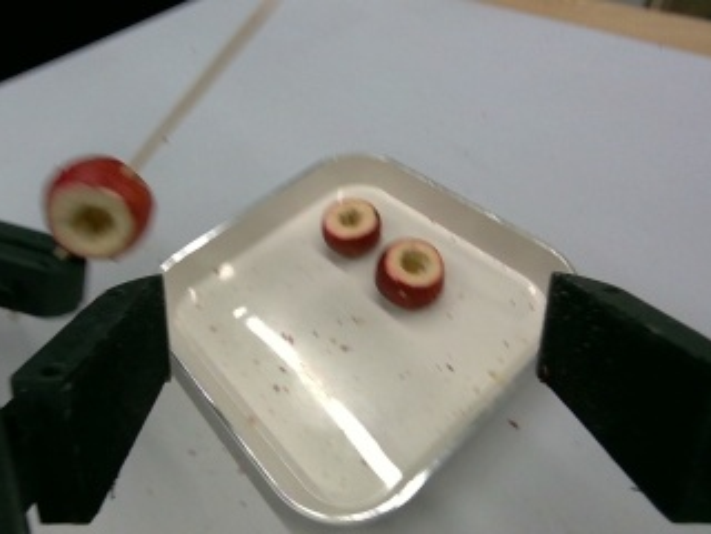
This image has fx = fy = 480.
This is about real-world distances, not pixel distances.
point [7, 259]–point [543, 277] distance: 21 centimeters
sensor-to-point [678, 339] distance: 7 centimeters
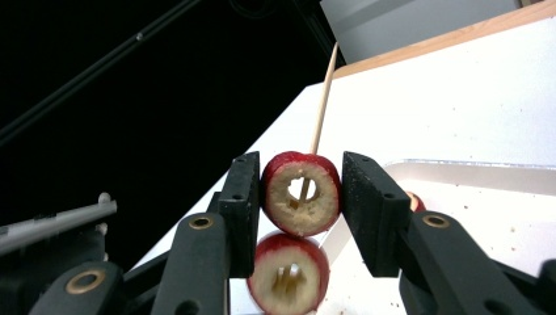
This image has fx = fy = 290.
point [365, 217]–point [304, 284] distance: 3 centimeters
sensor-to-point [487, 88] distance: 27 centimeters
